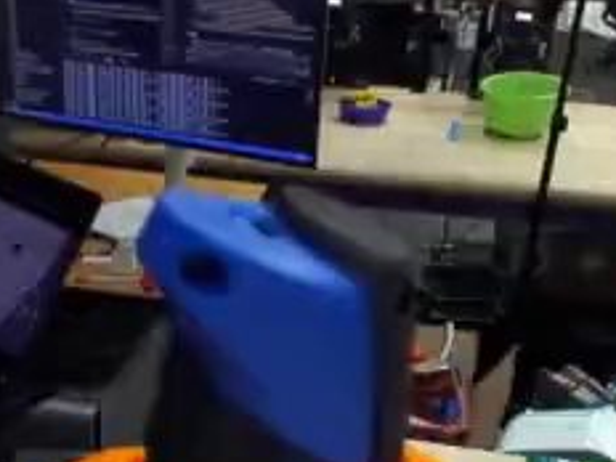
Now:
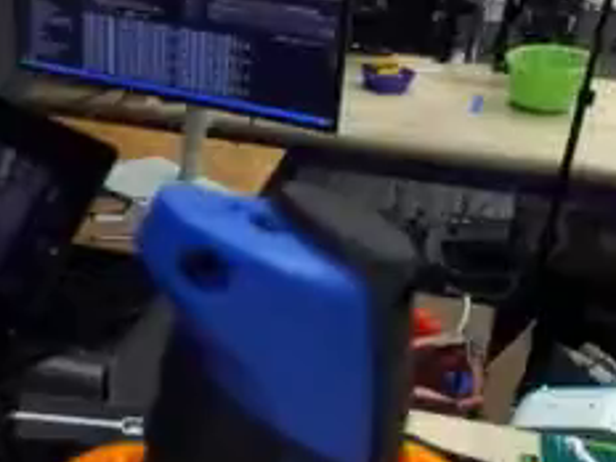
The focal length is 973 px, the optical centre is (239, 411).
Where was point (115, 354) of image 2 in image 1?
[107, 393]
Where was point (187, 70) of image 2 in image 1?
[166, 113]
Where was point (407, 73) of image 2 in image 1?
[383, 104]
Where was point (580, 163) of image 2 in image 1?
[556, 185]
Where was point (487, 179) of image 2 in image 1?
[466, 204]
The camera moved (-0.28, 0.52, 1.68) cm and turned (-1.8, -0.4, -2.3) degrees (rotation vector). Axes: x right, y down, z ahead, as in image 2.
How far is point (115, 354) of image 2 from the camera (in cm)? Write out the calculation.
In image 1: (107, 393)
Lens distortion: small
With the camera's turn undone = (107, 393) rotated by (1.8, 0.4, 2.3) degrees = (115, 357)
Disparity in y = 357 - 354 = 3 px, too small to triangulate
Depth by eye: about 165.5 cm
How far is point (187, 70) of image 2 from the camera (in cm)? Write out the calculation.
In image 1: (166, 113)
Lens distortion: small
With the camera's turn undone = (166, 113) rotated by (1.8, 0.4, 2.3) degrees = (185, 77)
Disparity in y = 77 - 70 = 7 px, too small to triangulate
Depth by eye: about 159.6 cm
